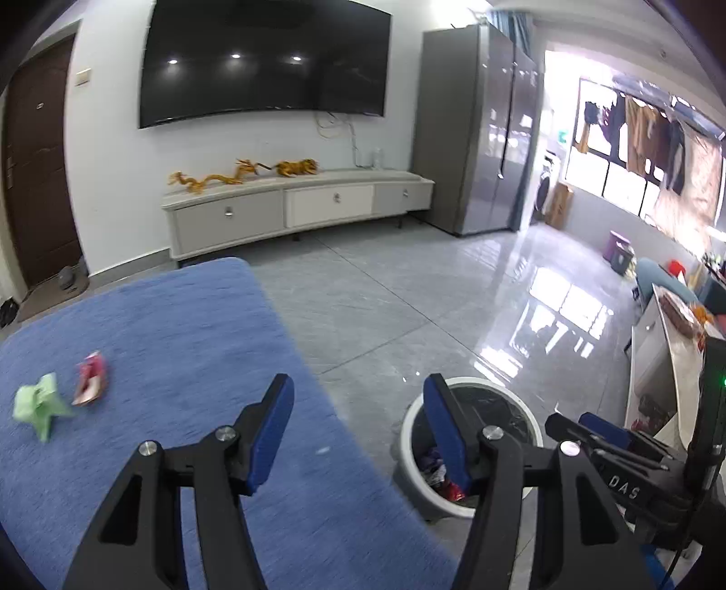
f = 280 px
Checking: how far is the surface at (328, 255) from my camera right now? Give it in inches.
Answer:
That's 60.1in.
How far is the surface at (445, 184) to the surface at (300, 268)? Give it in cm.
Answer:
Somewhere around 128.6cm.
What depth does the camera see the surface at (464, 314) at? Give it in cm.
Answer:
Somewhere near 119.2cm.
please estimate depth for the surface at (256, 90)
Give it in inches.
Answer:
42.9in.
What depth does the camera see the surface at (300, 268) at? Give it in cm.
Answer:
Maybe 138.3cm.
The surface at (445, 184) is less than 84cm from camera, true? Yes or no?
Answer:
no
